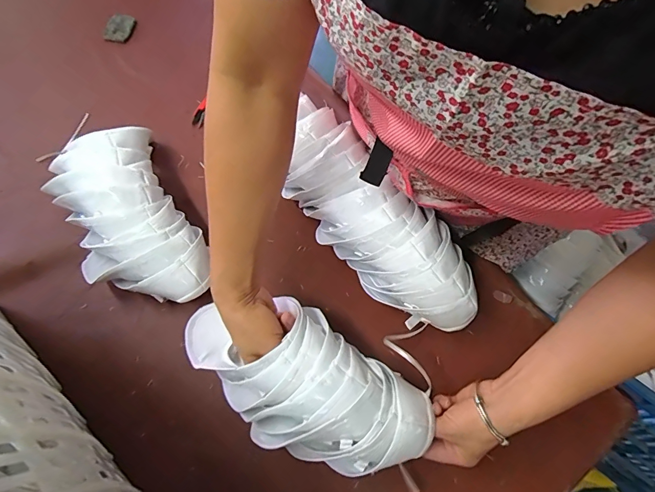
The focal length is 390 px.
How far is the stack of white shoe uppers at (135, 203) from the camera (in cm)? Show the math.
Edge pixels: (95, 131), (178, 303)
Real size ≈ 26.5 cm
Size in pixels = √((178 − 95)² + (303 − 131)²) = 191 px
Distance from the camera = focal length × real size / size in pixels = 390 × 26.5 / 191 = 54.1 cm
